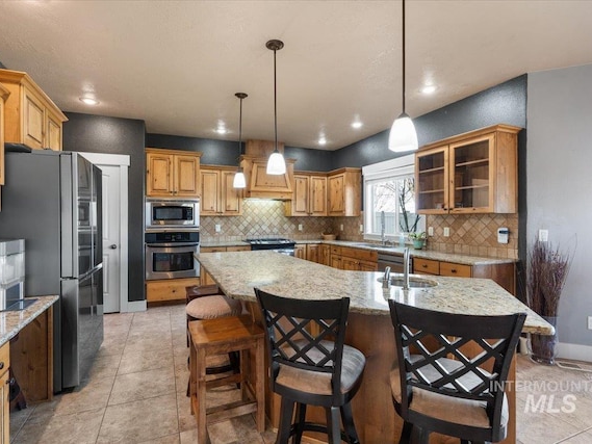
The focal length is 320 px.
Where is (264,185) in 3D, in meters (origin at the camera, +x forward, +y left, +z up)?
(5.59, 0.56, 0.65)

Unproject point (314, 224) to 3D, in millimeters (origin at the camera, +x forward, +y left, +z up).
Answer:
(6588, -380, -43)

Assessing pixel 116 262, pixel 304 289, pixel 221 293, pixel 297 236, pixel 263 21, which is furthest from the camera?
pixel 297 236

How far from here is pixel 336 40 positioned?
8.32 feet

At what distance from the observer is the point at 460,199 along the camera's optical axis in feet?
12.2

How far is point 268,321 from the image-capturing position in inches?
56.8

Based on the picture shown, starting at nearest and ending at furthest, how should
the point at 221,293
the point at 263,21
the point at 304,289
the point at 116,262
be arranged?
the point at 304,289 < the point at 263,21 < the point at 221,293 < the point at 116,262

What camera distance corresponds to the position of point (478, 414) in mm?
1157

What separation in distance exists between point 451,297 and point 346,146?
497 cm

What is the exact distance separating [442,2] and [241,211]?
422 cm

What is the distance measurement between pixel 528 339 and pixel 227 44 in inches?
152

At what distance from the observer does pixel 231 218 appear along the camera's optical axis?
5.82 m

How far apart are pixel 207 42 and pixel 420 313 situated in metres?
2.54

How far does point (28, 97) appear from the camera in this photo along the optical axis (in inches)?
92.4

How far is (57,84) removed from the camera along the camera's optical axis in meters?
3.21

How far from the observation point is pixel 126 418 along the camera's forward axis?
2093 mm

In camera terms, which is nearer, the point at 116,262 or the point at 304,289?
the point at 304,289

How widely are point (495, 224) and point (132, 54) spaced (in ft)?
13.0

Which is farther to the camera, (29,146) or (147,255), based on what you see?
(147,255)

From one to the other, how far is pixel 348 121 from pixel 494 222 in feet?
7.70

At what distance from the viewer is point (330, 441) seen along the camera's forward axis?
1388 mm

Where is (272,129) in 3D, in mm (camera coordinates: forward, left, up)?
(5052, 391, 1485)

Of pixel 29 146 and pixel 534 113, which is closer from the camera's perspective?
pixel 29 146
